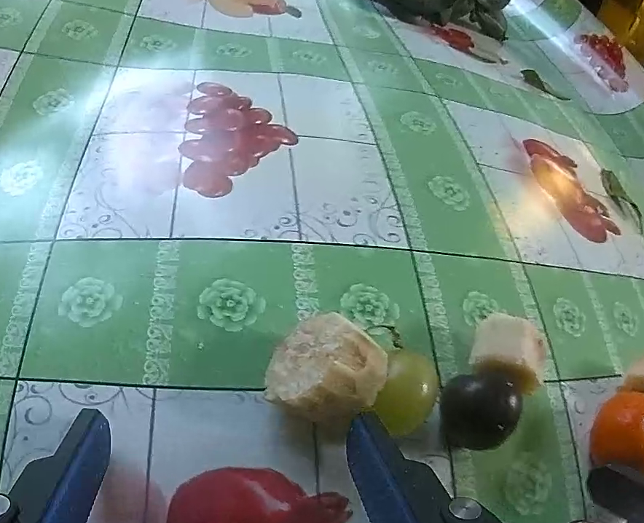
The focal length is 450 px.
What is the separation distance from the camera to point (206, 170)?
18.9 cm

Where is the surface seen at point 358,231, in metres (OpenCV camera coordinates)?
(0.015, -0.012, 0.185)

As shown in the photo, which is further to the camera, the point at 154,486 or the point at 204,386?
the point at 204,386

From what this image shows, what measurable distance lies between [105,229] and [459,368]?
0.471 feet

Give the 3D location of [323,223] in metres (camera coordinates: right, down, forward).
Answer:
(0.001, -0.015, 0.184)

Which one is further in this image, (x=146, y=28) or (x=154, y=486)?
(x=146, y=28)

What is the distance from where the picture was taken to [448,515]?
0.074 m

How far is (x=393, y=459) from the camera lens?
0.094m

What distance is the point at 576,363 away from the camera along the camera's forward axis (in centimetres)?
17.5

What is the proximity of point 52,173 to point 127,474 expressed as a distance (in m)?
0.137

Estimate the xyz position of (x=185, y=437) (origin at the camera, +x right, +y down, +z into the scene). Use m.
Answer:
(-0.039, 0.051, 0.120)

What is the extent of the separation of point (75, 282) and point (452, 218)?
6.49 inches

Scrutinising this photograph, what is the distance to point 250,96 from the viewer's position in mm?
234

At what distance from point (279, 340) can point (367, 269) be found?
4.8 centimetres

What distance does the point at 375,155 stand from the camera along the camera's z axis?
22.2 cm

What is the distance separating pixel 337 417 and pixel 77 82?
0.221 meters

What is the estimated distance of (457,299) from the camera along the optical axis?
0.177 metres

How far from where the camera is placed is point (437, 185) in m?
0.220

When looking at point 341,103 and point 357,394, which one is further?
point 341,103

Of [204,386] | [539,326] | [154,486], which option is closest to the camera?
[154,486]

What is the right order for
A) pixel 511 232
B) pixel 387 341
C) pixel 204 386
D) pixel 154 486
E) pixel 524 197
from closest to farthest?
1. pixel 154 486
2. pixel 204 386
3. pixel 387 341
4. pixel 511 232
5. pixel 524 197

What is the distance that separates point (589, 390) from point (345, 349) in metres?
0.127

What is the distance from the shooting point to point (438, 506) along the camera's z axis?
0.077 m
